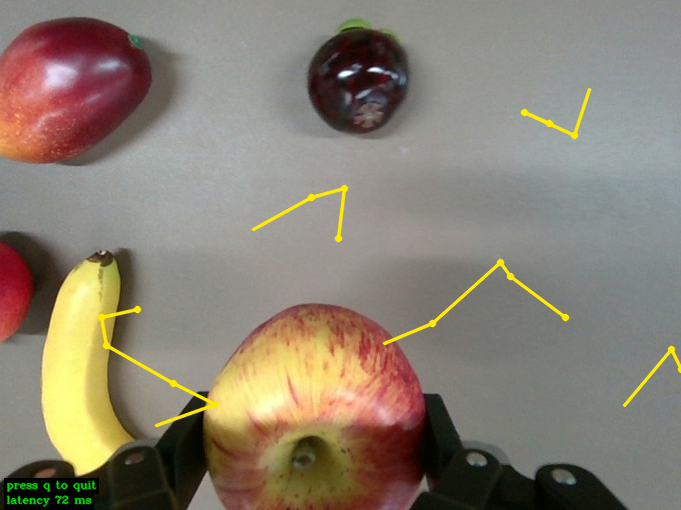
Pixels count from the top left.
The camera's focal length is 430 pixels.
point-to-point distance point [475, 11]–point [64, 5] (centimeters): 27
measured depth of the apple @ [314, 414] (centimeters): 12
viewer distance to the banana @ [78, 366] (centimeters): 30
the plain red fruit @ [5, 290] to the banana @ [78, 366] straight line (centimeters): 7
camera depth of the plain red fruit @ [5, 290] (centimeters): 28
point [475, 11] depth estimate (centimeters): 28
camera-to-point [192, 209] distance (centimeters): 31
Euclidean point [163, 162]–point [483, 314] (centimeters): 25
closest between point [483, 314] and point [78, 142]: point [78, 142]
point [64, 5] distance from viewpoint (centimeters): 29
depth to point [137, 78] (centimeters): 26
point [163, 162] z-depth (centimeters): 31
